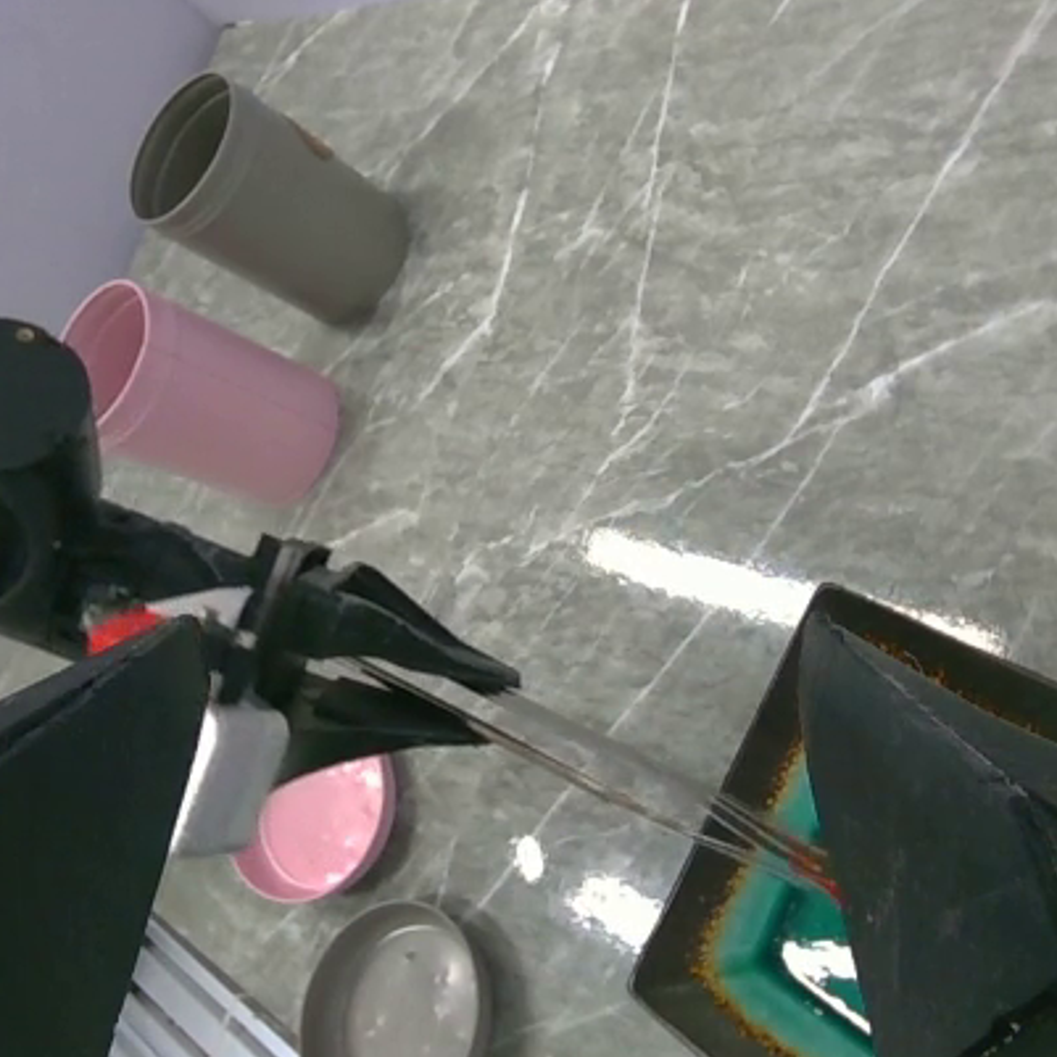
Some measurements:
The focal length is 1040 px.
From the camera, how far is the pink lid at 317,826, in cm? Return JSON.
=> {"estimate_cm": 61.8}
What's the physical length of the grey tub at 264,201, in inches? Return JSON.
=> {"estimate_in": 7.3}
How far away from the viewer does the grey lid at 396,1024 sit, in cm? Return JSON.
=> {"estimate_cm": 54.7}
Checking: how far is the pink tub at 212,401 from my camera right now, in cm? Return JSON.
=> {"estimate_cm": 64.1}
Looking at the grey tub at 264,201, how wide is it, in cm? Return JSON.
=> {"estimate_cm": 10.0}
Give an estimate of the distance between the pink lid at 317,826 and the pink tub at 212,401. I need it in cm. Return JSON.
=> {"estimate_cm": 26.7}
